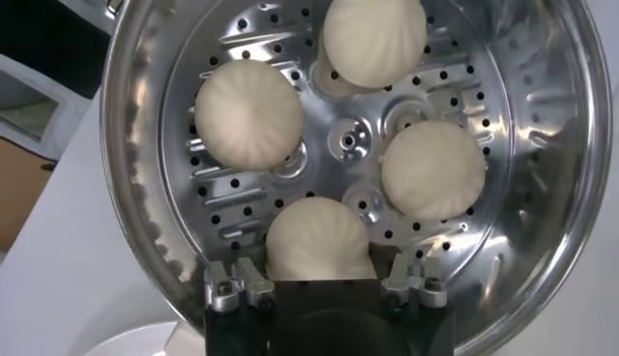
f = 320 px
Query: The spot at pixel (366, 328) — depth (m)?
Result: 0.13 m
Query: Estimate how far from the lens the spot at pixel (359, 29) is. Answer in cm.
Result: 20 cm
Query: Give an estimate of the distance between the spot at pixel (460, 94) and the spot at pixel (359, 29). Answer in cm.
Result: 10 cm
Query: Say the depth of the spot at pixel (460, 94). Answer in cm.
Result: 25 cm
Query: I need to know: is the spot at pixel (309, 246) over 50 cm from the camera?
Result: No
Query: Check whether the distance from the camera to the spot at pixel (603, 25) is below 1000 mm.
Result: Yes
